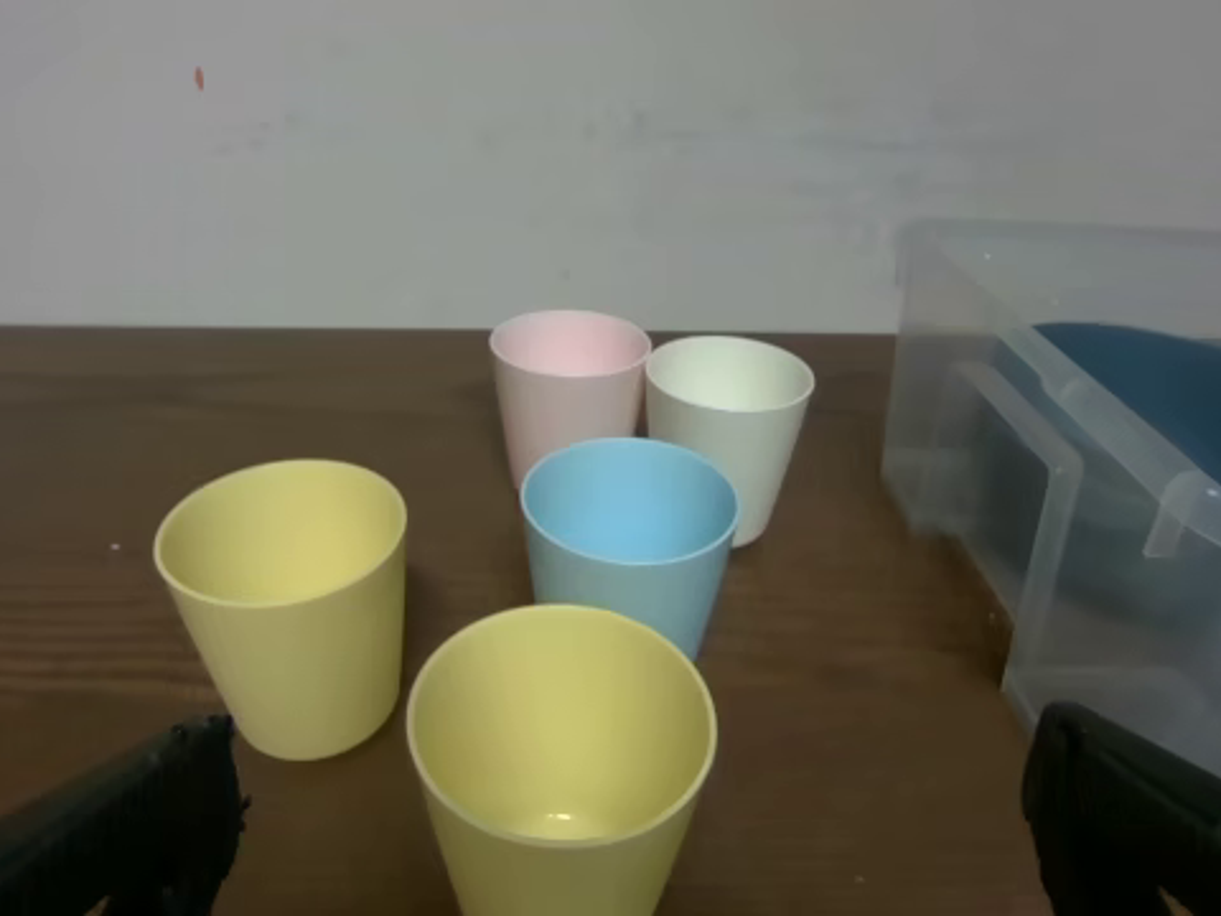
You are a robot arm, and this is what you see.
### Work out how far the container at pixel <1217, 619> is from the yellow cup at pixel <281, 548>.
roughly 301 millimetres

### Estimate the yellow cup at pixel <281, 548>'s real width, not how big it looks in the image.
Something like 66 millimetres.

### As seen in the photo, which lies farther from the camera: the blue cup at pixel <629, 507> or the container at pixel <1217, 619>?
That's the blue cup.

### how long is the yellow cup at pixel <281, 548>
It measures roughly 99 millimetres.

